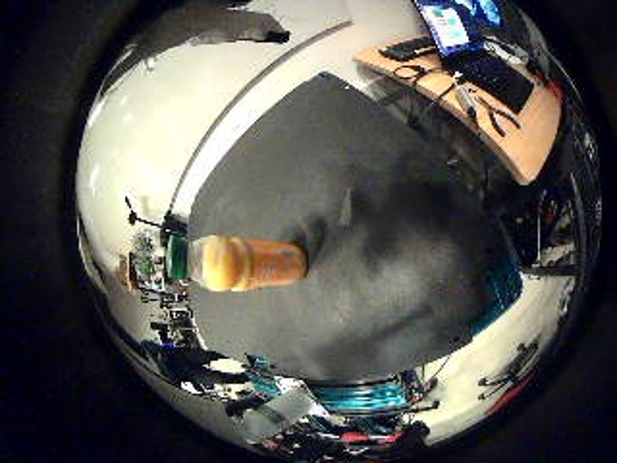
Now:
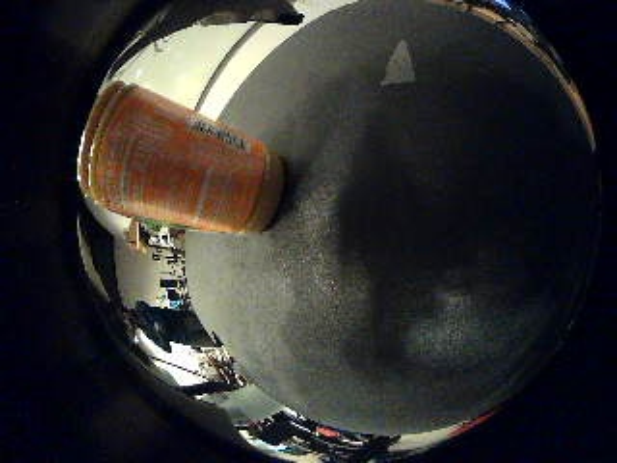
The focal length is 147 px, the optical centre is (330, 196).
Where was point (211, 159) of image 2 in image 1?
[290, 263]
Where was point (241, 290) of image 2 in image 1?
[290, 308]
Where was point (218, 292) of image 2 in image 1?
[270, 316]
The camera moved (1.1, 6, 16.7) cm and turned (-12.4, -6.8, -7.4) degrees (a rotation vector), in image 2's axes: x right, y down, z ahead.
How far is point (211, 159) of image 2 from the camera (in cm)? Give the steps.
Same point in image 1: (290, 263)
Lens distortion: too large to triangulate
Estimated depth ~ 5.3 cm
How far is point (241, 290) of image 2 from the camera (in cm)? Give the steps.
Same point in image 1: (290, 308)
Lens distortion: too large to triangulate
Estimated depth ~ 9.9 cm
